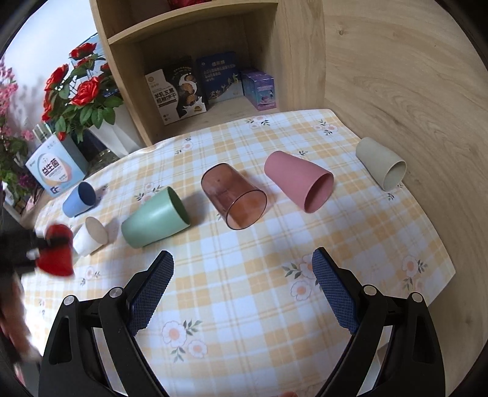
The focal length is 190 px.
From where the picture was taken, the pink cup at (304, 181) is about 254 millimetres away.
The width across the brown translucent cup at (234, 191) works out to 61 millimetres.
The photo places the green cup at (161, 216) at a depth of 260 millimetres.
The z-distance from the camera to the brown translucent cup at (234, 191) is 254 millimetres.
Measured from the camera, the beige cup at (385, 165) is 257 millimetres away.
